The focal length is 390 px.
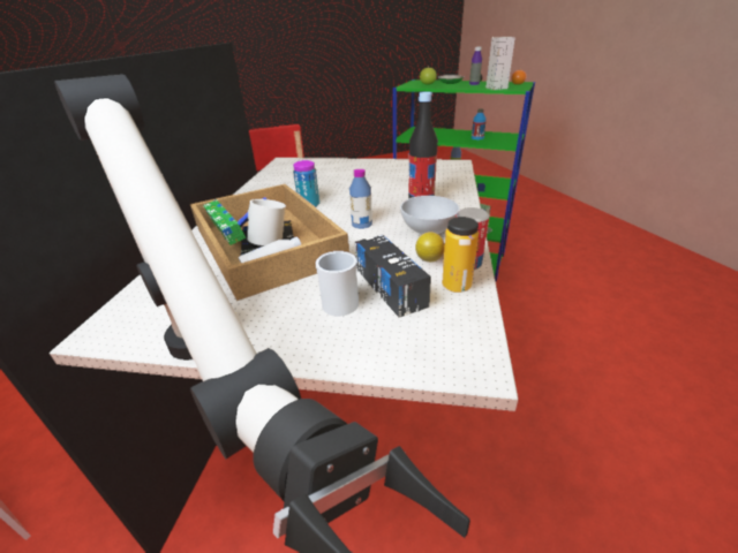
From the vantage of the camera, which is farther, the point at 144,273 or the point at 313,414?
the point at 144,273

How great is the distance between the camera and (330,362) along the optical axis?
24.99 inches

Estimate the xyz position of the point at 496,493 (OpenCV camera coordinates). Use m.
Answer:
(0.414, 0.706, 1.271)

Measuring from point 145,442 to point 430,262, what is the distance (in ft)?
3.01

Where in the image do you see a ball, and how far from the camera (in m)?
[429, 247], 0.837 m

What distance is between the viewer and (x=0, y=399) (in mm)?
1671

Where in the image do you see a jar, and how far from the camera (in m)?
(459, 254), 0.726 m

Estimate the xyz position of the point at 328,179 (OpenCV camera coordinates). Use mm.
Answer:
(-142, -339, 1362)

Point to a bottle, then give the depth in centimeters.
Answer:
(422, 152), 102.5 centimeters

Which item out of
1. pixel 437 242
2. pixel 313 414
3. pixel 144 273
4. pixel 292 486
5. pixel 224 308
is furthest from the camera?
pixel 437 242

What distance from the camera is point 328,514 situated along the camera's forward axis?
27.1 cm

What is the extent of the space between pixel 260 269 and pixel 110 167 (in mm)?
352

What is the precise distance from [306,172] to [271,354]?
0.81 metres

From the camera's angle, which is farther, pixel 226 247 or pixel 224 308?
pixel 226 247

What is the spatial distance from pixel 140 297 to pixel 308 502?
2.367 ft

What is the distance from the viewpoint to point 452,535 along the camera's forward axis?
117.5 centimetres

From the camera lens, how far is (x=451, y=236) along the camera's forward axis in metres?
0.72

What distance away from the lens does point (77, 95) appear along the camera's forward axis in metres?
0.48

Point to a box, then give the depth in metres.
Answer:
(393, 275), 0.707 metres

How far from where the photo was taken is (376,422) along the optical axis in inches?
59.51

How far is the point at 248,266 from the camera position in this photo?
76.1 cm
